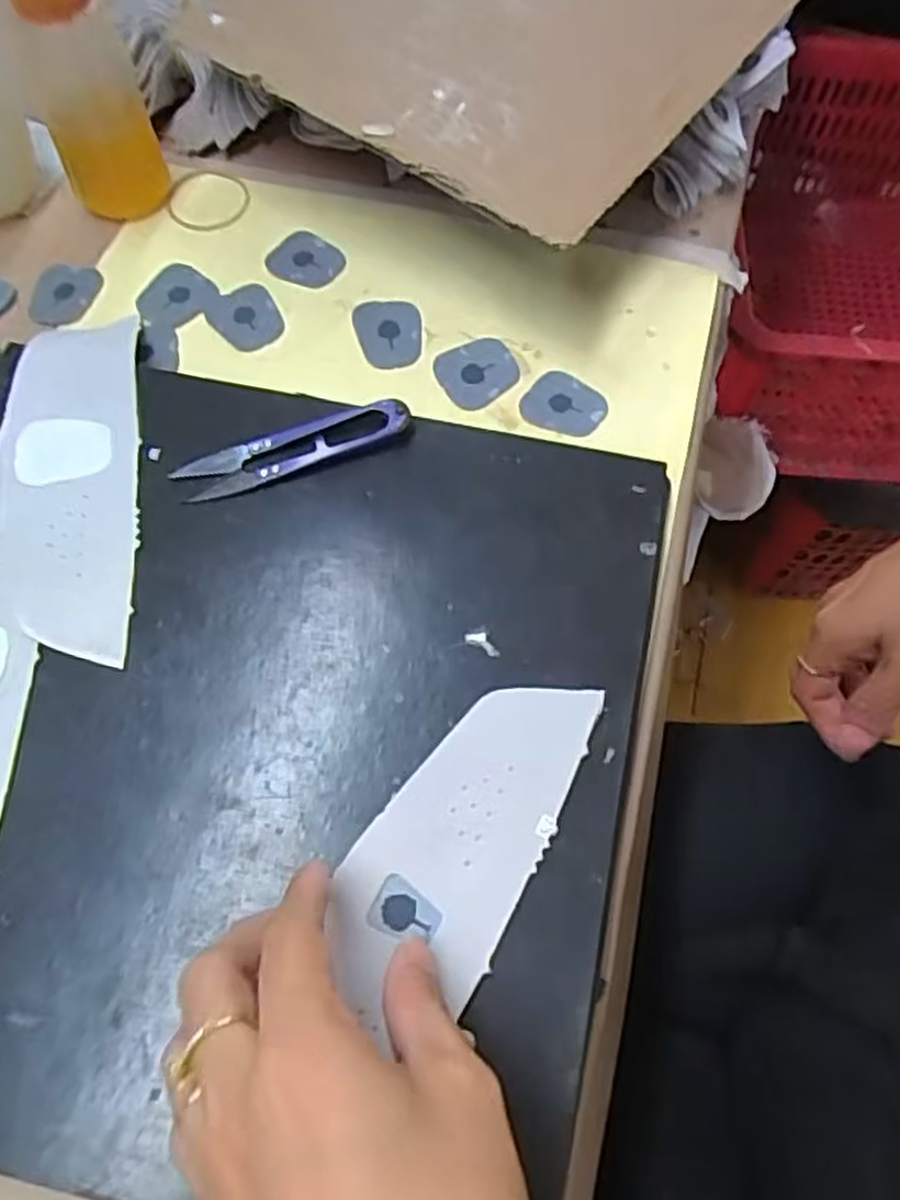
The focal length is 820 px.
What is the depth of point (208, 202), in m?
0.448
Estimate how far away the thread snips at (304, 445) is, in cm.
35.0
